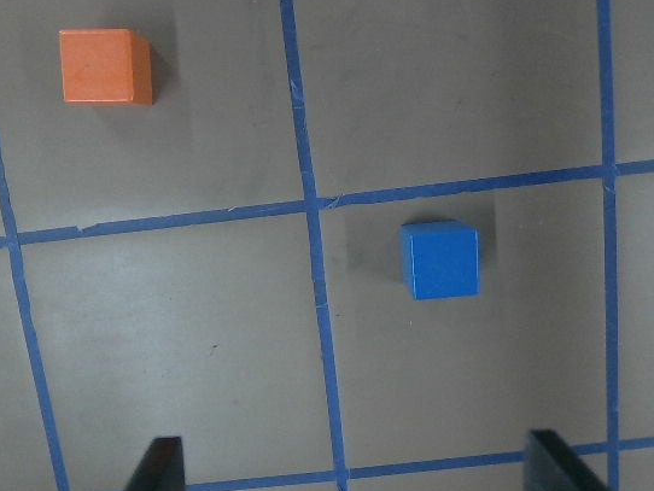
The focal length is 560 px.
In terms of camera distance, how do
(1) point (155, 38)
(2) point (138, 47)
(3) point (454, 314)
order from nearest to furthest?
(2) point (138, 47)
(1) point (155, 38)
(3) point (454, 314)

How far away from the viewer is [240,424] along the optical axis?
480 mm

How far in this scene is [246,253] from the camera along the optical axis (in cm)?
45.3

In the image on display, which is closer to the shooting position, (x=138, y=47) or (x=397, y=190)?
(x=138, y=47)

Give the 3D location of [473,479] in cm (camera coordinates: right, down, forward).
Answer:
(12.8, 20.5, 49.3)

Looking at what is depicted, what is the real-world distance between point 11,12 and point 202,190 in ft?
0.643

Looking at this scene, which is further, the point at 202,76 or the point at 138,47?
the point at 202,76

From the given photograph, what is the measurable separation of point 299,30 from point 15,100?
22.9 centimetres

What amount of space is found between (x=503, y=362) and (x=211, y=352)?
0.806 ft

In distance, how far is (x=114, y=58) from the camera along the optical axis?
14.94 inches

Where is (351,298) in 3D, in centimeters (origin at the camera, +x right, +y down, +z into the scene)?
(2.0, 4.4, 46.1)

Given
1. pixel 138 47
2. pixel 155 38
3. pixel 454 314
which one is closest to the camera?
pixel 138 47

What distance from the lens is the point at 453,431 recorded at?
1.587 feet

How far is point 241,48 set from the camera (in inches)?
16.70

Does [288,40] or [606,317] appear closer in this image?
[288,40]

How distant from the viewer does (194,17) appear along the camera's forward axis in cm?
41.9

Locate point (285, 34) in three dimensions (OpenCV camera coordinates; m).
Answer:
(-0.032, -0.161, 0.423)

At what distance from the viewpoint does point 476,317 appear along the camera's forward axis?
0.466m

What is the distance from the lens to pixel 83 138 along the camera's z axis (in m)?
0.434

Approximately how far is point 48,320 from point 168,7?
0.889 feet

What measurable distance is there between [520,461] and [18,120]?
0.504m

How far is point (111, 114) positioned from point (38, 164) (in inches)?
2.87

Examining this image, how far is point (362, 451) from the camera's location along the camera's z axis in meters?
0.486
